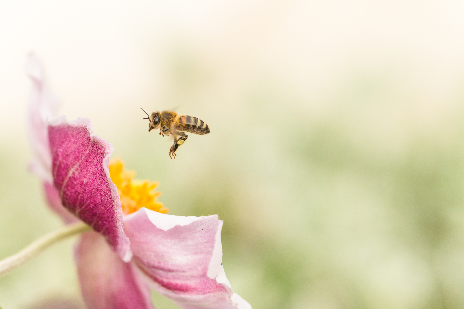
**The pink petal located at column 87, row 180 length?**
0.03 metres

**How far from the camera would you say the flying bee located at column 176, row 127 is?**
0.13 metres

